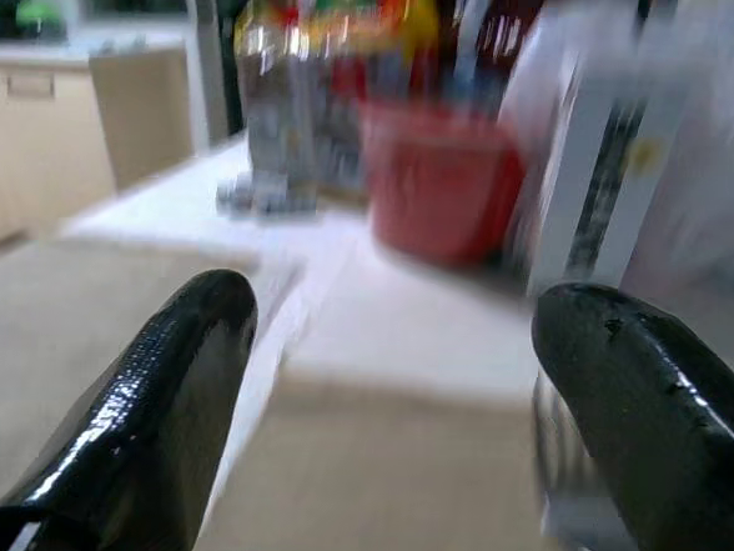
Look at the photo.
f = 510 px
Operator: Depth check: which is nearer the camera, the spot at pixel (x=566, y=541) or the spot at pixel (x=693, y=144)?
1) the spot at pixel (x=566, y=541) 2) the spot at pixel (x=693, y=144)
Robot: 1) the spot at pixel (x=566, y=541)
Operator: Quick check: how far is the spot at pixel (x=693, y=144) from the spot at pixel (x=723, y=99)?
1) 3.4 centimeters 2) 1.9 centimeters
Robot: 2) 1.9 centimeters
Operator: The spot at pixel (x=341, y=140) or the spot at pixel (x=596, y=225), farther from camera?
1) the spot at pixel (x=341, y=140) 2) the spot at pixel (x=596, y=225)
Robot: 1) the spot at pixel (x=341, y=140)
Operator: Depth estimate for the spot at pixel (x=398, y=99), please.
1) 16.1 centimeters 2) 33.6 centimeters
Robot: 2) 33.6 centimeters
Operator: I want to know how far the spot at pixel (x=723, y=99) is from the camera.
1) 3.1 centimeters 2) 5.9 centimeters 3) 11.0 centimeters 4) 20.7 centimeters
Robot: 4) 20.7 centimeters
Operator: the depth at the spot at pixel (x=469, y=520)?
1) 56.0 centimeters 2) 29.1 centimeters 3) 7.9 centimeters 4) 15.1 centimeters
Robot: 4) 15.1 centimeters
